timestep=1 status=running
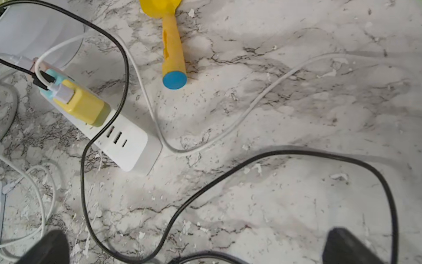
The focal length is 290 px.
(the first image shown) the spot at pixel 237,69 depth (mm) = 293
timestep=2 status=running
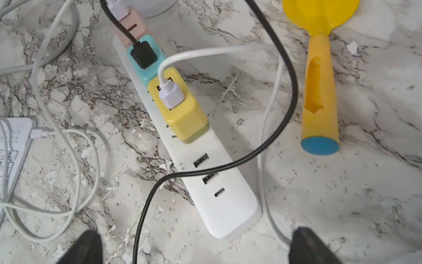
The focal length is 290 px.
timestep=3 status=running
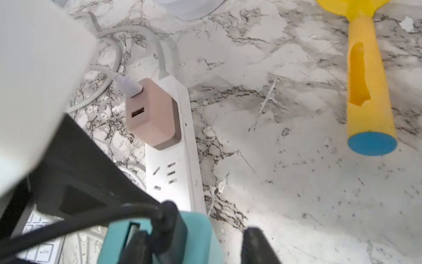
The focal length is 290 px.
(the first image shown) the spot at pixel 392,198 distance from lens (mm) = 214
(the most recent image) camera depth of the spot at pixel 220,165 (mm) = 254
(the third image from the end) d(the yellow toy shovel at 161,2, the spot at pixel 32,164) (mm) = 272
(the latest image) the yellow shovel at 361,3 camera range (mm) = 239
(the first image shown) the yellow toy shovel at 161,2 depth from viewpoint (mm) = 370
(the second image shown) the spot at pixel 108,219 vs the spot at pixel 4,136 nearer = spot at pixel 108,219
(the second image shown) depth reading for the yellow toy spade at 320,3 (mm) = 279
